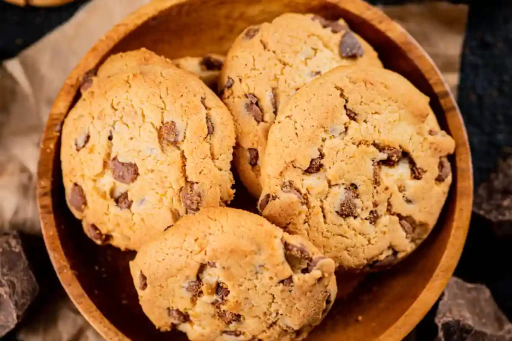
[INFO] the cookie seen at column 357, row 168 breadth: 0.068m
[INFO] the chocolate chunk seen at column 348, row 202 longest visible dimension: 0.012m
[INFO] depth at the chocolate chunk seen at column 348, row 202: 0.282m
